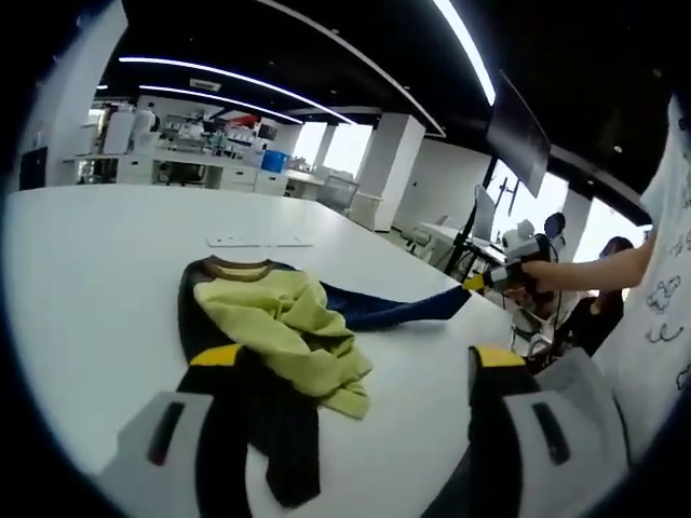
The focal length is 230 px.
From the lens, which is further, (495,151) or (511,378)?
(495,151)

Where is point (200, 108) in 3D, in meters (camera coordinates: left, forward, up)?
(4.267, 4.190, 3.953)

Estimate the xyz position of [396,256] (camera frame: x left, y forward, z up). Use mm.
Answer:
(-153, 834, -15)

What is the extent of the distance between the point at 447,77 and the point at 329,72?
2.158m

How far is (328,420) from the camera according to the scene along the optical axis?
0.191 m

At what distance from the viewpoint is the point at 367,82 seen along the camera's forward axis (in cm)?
329.4

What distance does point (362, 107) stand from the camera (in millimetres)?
4585

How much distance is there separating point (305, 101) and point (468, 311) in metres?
6.300

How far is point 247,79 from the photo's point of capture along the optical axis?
138.30 inches

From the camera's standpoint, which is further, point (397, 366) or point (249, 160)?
point (249, 160)

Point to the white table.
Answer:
[97,270]

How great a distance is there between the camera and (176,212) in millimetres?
518

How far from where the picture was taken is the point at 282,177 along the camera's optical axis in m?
2.438

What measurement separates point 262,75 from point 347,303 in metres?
5.512

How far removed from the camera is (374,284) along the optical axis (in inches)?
21.59

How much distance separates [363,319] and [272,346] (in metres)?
0.187

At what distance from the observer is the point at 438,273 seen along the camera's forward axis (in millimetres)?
814
